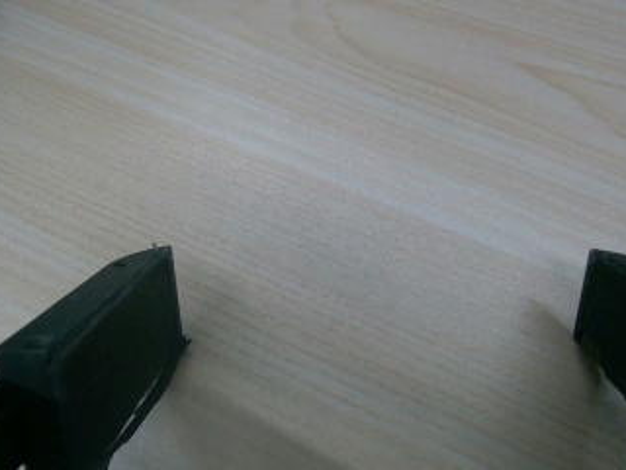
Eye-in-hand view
Input: If you measured from the camera, would pixel (607, 447) or pixel (480, 222) be closer?
Output: Should be pixel (607, 447).
Input: Identify the one closer to the camera: pixel (617, 418) or pixel (578, 192).
Output: Pixel (617, 418), it seems.
Input: If I'm looking through this camera, how far away is pixel (204, 312), in inches?
Output: 4.0 inches or so.
Input: Which one is closer to the lens, pixel (302, 196) or pixel (10, 83), in this image?
Output: I'd say pixel (302, 196).
Input: Calculate the distance from pixel (617, 418) to pixel (204, 312). I need it in inches.
Output: My estimate is 3.7 inches.
